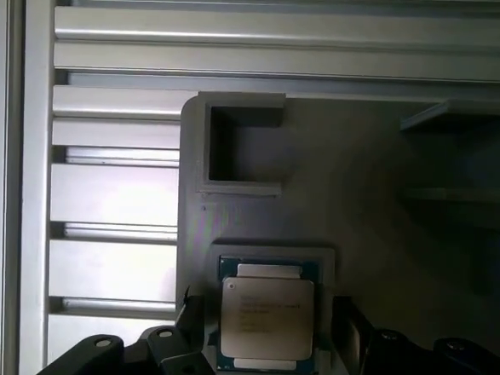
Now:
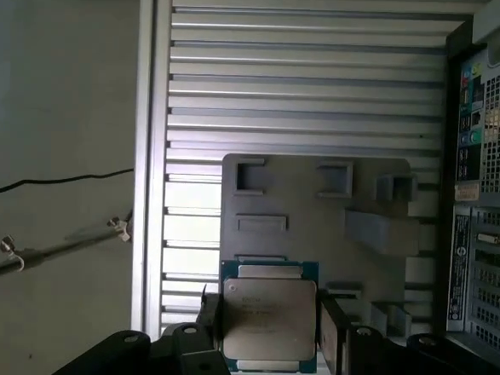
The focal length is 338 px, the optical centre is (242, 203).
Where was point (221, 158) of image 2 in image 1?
[178, 110]
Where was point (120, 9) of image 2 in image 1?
out of view
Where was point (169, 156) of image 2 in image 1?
[59, 105]
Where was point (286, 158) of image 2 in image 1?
[333, 108]
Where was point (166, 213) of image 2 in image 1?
[56, 236]
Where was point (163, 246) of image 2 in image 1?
[52, 311]
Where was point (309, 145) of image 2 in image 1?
[385, 78]
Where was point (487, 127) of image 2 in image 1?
out of view
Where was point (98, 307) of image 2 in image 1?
hidden
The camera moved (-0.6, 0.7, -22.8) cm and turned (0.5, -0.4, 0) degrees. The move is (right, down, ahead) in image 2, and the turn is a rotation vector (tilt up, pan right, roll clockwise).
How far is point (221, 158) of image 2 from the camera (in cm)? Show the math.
Same point in image 1: (178, 110)
Lens distortion: small
Corrected for the turn = (178, 110) rotated by (-0.5, 0.4, 0) degrees = (181, 113)
Disparity in y = 113 - 158 = -45 px
Pixels from centre = 113 - 203 = -90 px
Depth = (focal length × move down - pixels from centre × move ahead) / disparity = (338 × 0.7 - (-90) × (-22.8)) / (-45) = (236.6 - 2052) / (-45) = -1815.4 / (-45) = 40.3 cm
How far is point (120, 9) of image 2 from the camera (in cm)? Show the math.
Same point in image 1: out of view, so can't triangulate
Depth by eye ≈ 123.3 cm
